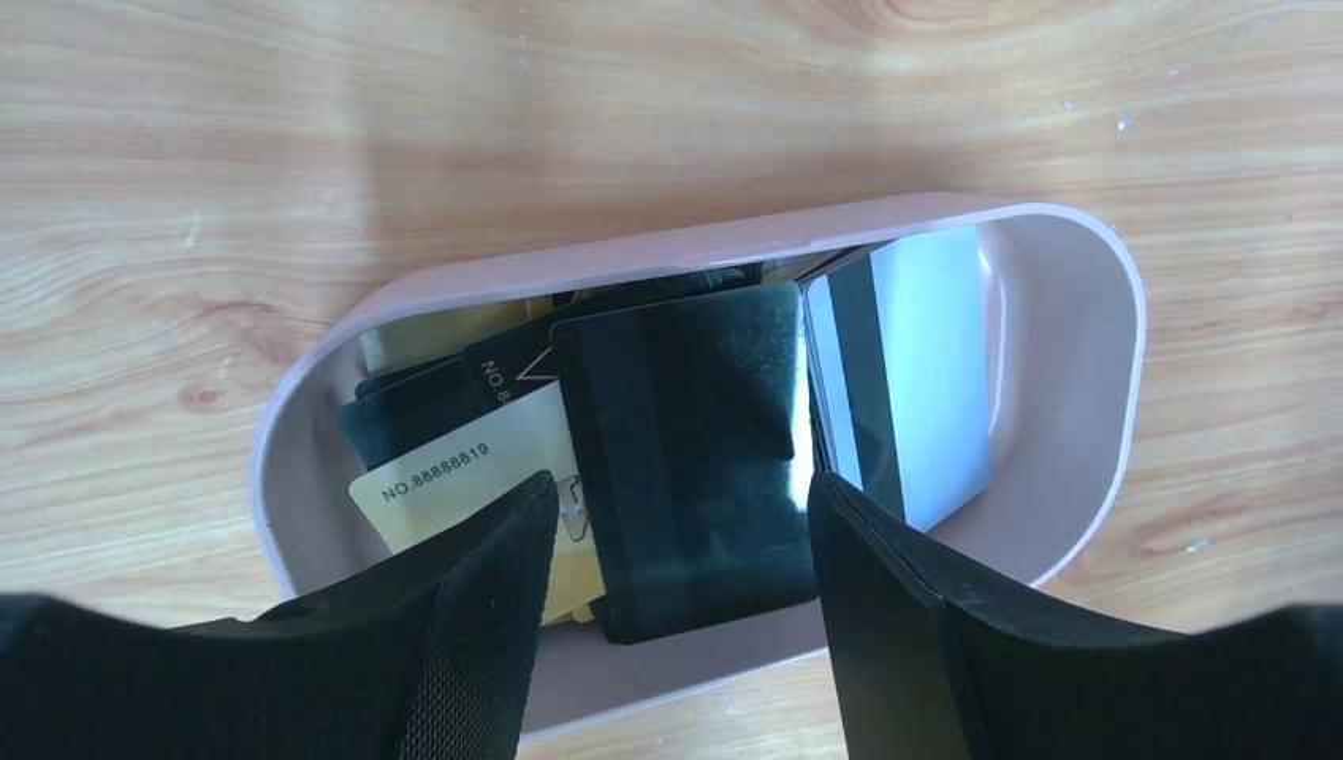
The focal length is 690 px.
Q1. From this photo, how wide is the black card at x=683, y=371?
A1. Close to 2.1 in.

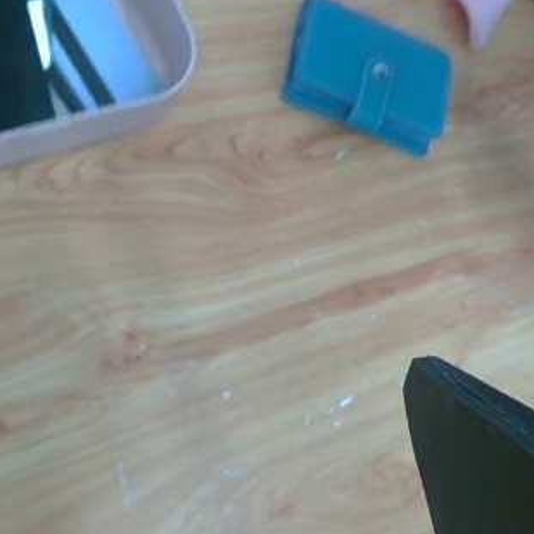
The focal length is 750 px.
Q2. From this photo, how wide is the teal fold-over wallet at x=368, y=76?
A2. Close to 4.2 in.

